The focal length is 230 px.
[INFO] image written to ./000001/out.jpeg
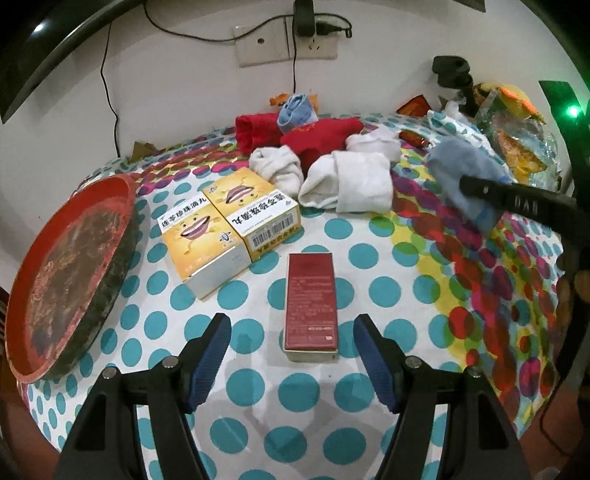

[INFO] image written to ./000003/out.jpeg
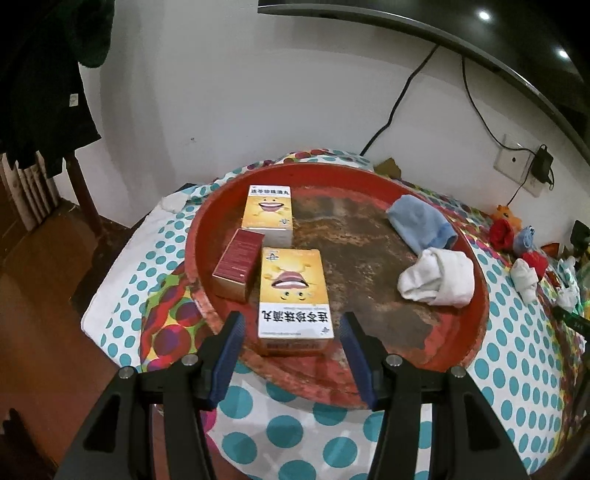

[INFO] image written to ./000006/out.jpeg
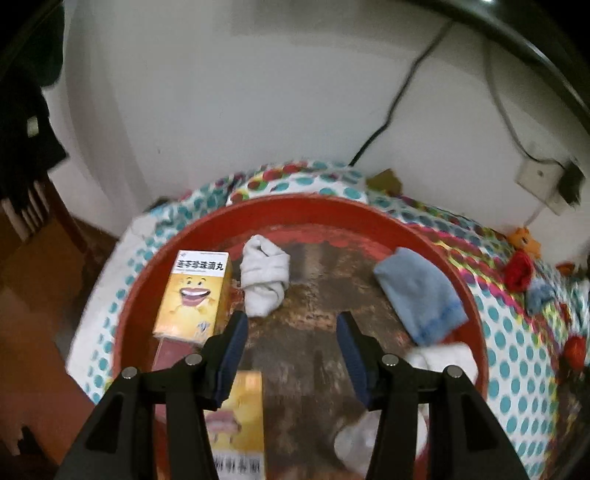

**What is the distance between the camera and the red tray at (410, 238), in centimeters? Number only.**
22

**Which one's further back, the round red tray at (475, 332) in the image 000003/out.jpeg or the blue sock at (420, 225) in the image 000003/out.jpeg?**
blue sock

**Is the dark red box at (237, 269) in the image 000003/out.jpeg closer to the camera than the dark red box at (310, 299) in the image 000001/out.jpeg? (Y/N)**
N

